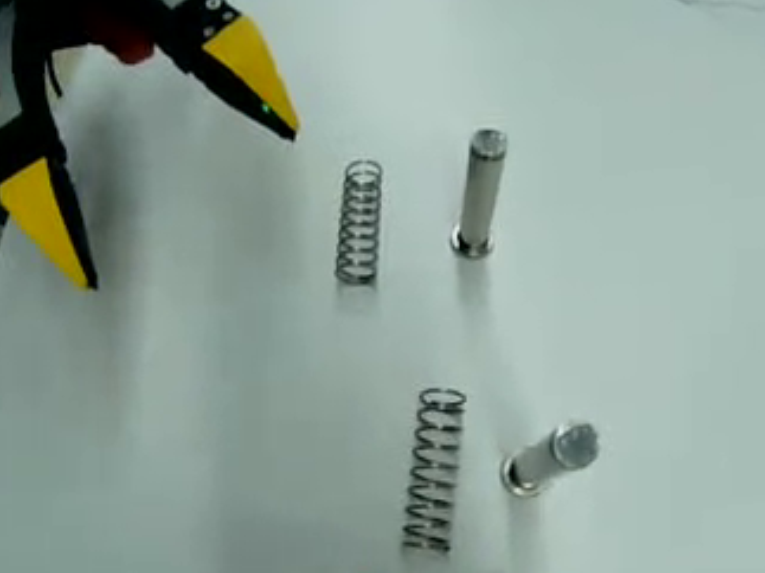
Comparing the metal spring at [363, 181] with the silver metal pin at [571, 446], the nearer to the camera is the silver metal pin.
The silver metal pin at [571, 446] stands 5.8 cm high.
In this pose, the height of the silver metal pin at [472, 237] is 5.8 cm.
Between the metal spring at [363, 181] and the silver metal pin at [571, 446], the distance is 14.7 cm.
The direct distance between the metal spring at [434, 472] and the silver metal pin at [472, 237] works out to 8.7 cm.
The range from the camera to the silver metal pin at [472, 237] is 18.3 cm.
